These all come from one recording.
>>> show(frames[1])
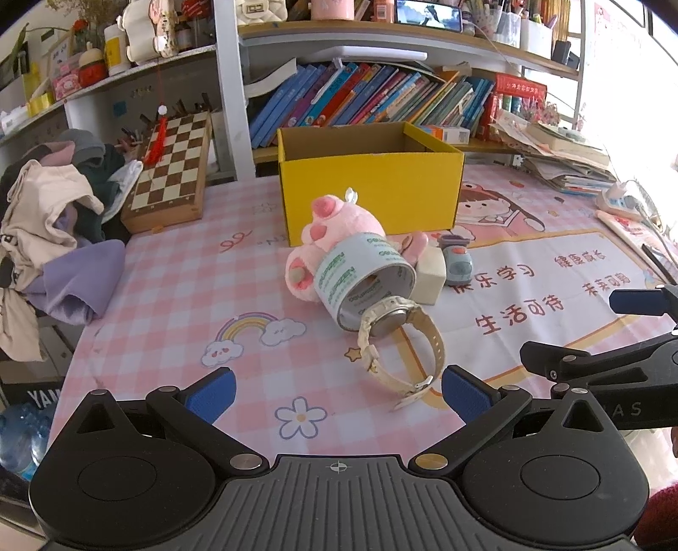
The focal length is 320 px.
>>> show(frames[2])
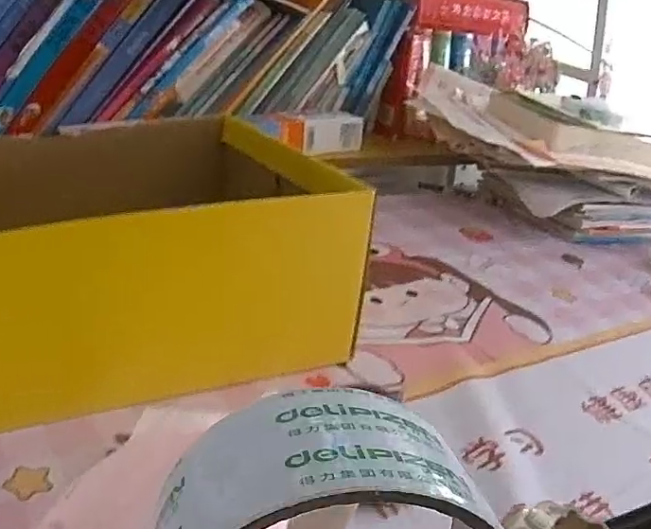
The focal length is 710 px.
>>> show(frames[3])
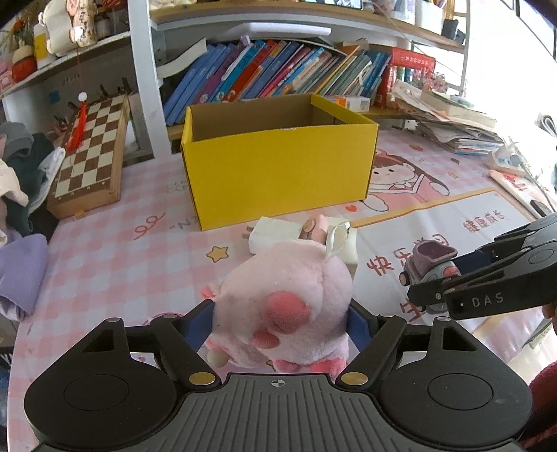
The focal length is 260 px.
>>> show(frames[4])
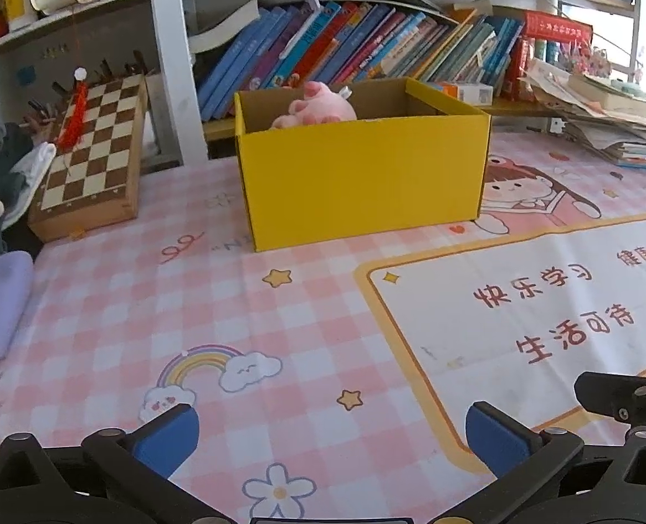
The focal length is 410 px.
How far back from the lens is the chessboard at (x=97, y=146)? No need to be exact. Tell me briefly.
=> The depth is 49 cm.
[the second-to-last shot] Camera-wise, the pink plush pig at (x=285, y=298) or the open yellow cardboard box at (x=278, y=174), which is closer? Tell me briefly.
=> The pink plush pig, by the look of it.
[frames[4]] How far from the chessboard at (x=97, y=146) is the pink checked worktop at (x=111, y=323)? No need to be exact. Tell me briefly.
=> Around 29 cm.
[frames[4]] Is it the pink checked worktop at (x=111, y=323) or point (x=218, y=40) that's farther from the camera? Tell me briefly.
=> Point (x=218, y=40) is the farther one.
